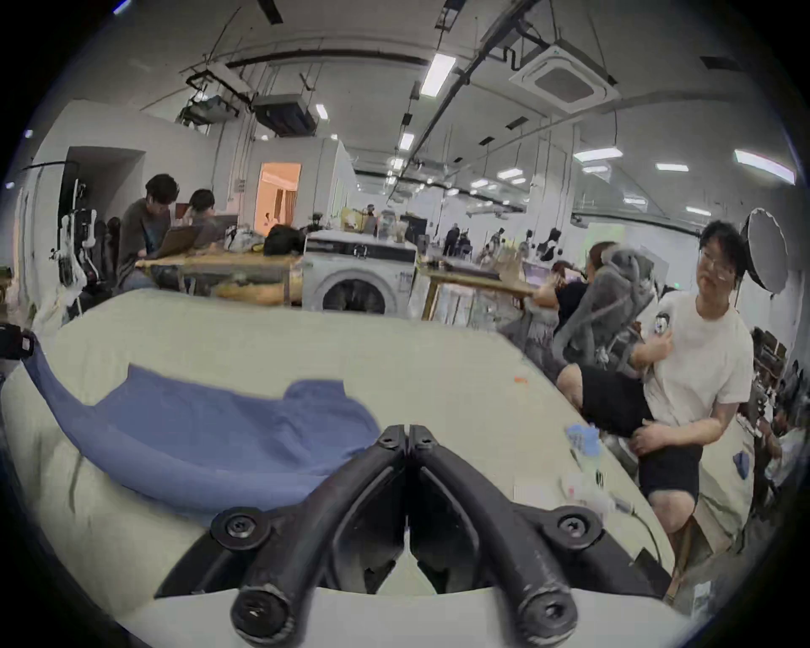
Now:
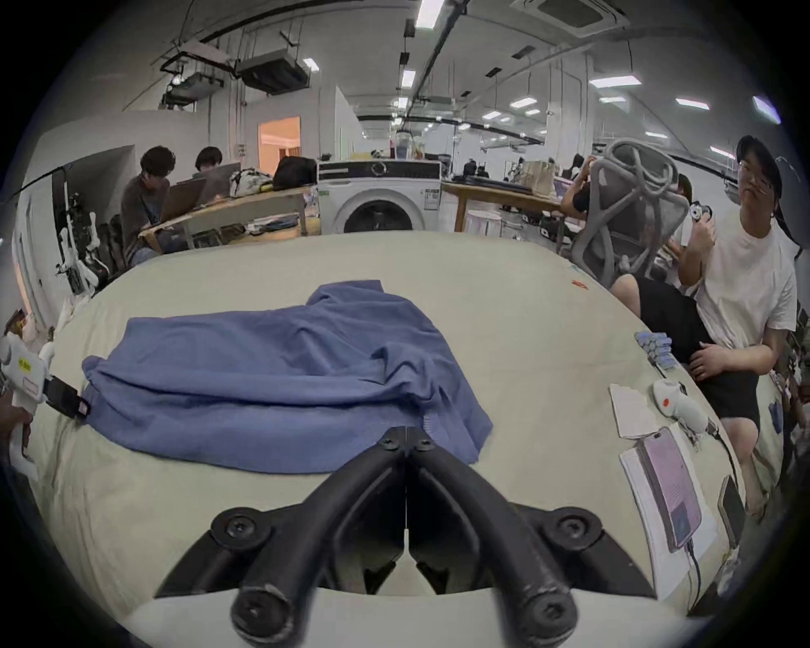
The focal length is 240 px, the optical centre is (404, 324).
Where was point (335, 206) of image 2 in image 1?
[317, 279]
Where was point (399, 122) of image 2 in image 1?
[392, 181]
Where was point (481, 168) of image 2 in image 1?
[463, 235]
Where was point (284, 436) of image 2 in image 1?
[267, 498]
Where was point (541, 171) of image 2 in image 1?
[510, 260]
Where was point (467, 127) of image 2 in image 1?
[455, 192]
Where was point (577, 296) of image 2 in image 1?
[515, 394]
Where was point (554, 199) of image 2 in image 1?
[520, 286]
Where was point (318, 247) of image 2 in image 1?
[297, 326]
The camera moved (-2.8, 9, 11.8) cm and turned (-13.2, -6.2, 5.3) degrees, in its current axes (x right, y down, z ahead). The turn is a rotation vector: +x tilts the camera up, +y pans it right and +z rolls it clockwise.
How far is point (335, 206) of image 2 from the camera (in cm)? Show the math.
Match in image 1: (317, 279)
Lens distortion: too large to triangulate
Estimated depth ≈ 102.6 cm
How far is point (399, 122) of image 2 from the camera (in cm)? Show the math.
Match in image 1: (392, 181)
Lens distortion: too large to triangulate
Estimated depth ≈ 556.8 cm
